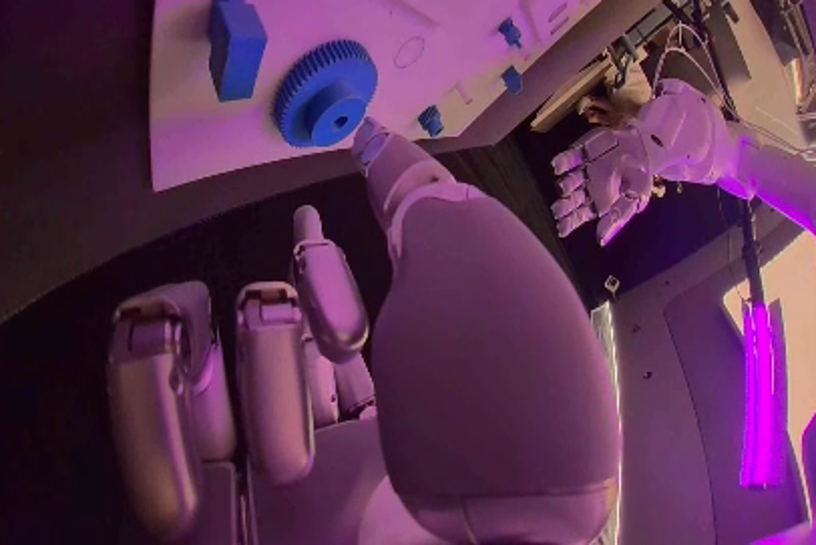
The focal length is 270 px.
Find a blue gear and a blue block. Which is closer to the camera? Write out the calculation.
Blue gear: at (326, 93), depth ≈ 12.2 cm
Blue block: at (236, 33), depth ≈ 5.9 cm
Comparison: 5.9 < 12.2
Closer to the camera: blue block
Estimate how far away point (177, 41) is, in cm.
6.7
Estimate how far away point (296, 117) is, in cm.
12.7
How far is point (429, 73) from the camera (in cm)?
19.2
